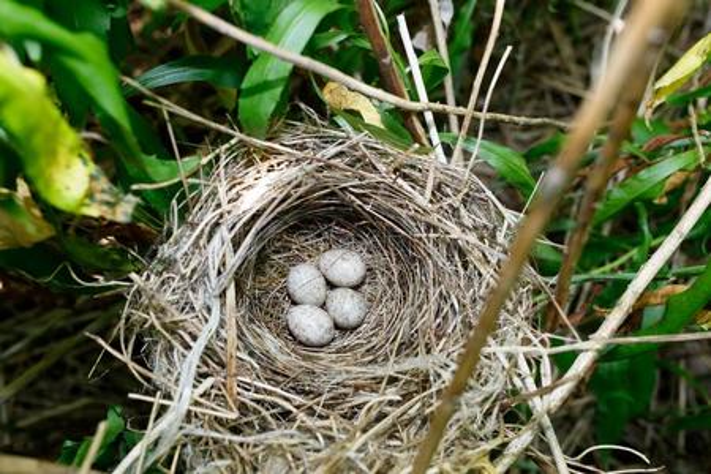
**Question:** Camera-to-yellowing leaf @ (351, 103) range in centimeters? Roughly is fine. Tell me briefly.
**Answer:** Somewhere near 62 centimeters.

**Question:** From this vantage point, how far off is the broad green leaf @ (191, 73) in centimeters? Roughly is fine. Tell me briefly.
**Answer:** Depth: 62 centimeters.

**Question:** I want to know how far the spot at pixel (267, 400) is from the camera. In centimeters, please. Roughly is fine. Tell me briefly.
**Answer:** 60 centimeters.

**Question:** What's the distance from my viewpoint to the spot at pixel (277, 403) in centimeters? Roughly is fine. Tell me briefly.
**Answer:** Estimated at 60 centimeters.

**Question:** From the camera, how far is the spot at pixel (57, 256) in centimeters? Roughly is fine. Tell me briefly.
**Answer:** It's roughly 61 centimeters from the lens.

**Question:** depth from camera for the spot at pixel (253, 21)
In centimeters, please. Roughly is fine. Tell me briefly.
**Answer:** Close to 60 centimeters.

